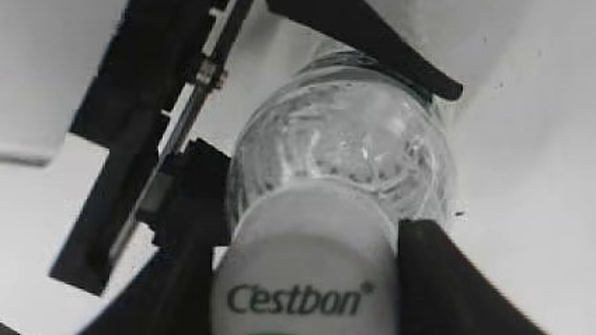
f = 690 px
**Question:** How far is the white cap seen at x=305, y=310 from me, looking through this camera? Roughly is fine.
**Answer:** 10 cm

